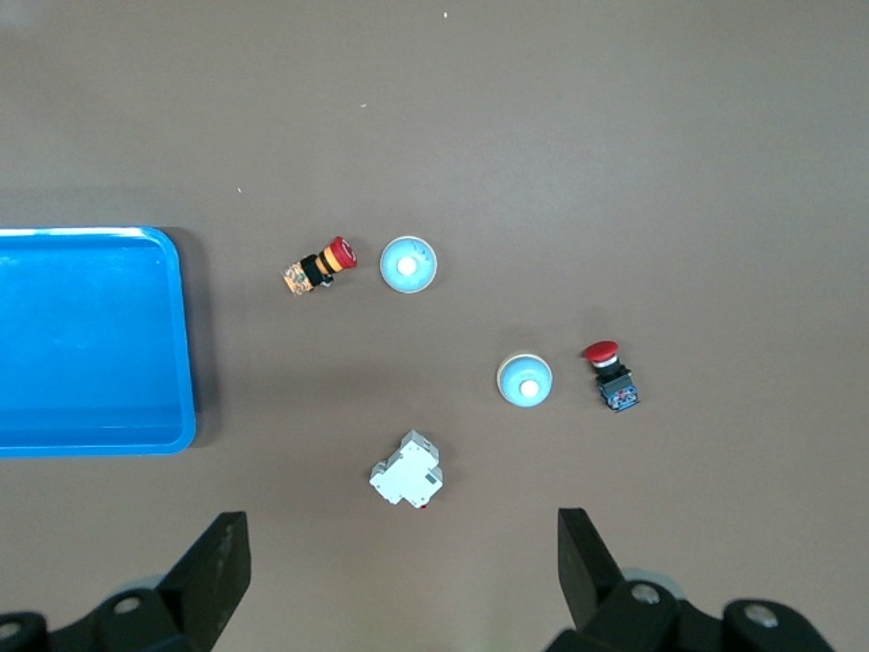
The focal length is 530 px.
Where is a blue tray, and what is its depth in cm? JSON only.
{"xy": [95, 360], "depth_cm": 61.9}
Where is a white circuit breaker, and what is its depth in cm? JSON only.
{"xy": [409, 476], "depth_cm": 61.2}
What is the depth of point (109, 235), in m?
0.563
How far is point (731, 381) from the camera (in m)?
0.627
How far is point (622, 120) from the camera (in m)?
0.571
